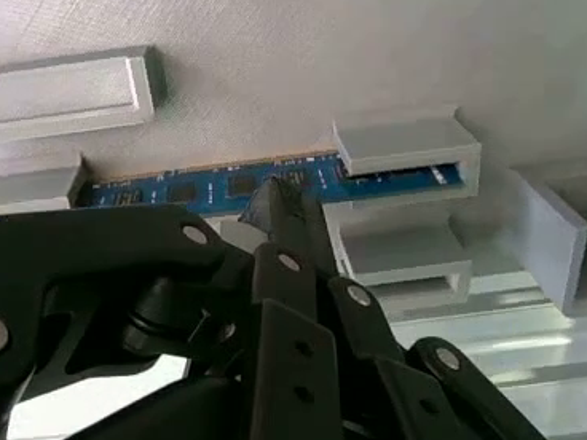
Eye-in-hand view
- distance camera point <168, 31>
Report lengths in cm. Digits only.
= 17.2
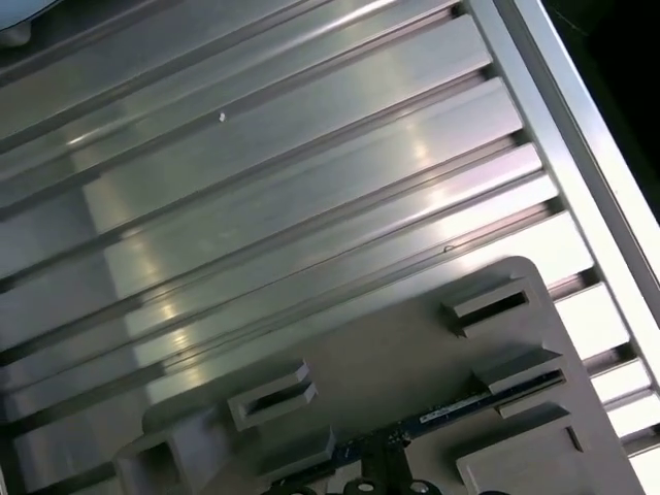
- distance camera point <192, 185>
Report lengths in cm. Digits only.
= 19.6
